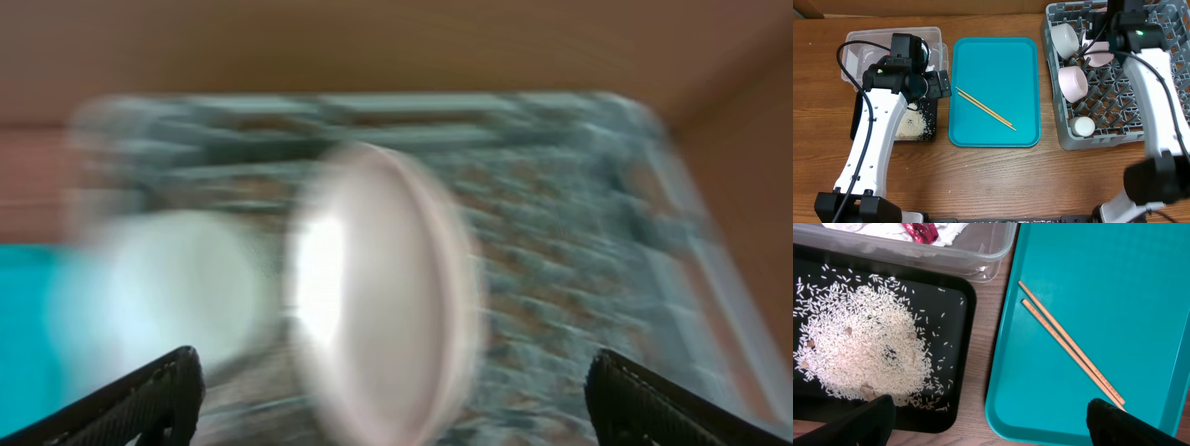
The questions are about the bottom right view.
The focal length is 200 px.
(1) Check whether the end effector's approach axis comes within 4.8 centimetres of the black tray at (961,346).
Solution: No
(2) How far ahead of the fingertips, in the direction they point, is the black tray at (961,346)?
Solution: 16.8 centimetres
